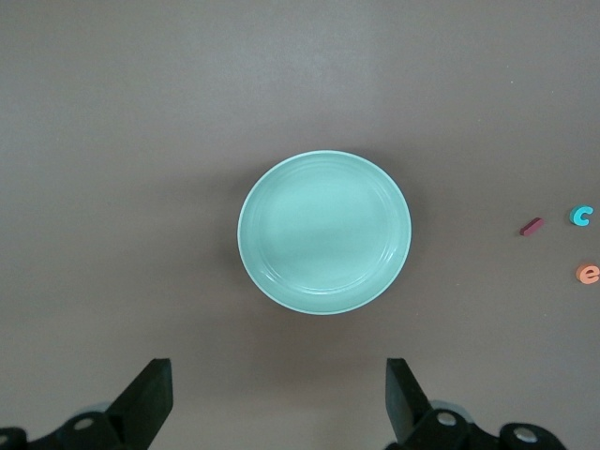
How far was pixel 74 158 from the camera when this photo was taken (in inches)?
15.91

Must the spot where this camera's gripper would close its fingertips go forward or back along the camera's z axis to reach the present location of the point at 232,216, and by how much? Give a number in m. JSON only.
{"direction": "forward", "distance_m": 0.266}

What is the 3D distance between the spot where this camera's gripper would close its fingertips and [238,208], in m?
0.284

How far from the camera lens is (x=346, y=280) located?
1.483ft

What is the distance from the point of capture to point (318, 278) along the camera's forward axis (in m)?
0.451

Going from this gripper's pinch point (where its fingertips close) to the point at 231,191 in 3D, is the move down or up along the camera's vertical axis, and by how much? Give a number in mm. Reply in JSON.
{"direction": "up", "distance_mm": 105}

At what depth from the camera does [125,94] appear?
1.266 ft

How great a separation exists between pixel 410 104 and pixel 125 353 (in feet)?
1.556

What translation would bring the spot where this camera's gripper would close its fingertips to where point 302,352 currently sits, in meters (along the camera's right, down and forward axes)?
(0.009, 0.103, 0.325)

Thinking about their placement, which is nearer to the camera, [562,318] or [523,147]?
[523,147]

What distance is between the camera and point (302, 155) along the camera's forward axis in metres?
0.383

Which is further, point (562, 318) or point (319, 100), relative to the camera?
point (562, 318)

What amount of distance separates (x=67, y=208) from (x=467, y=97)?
0.471 m

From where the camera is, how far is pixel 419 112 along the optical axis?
0.401 m

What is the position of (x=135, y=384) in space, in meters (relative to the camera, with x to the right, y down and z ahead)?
(-0.059, 0.055, 0.126)

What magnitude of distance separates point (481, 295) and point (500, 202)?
12.5 cm

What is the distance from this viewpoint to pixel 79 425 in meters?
0.102

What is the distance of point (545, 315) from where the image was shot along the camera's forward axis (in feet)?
1.584

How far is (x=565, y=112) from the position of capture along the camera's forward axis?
0.404 m

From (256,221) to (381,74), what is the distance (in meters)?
0.212

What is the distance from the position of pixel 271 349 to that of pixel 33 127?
382 mm

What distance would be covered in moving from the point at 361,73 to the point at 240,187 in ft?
0.596

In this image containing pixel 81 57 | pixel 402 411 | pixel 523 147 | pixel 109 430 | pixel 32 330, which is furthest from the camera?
pixel 32 330

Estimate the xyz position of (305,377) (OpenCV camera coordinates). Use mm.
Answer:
(3, 205, 501)

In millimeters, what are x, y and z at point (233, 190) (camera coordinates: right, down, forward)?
(-80, -44, 421)

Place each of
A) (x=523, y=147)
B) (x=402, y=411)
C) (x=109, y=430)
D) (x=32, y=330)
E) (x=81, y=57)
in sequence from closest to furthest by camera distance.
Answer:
(x=109, y=430)
(x=402, y=411)
(x=81, y=57)
(x=523, y=147)
(x=32, y=330)

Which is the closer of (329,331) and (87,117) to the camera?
(87,117)
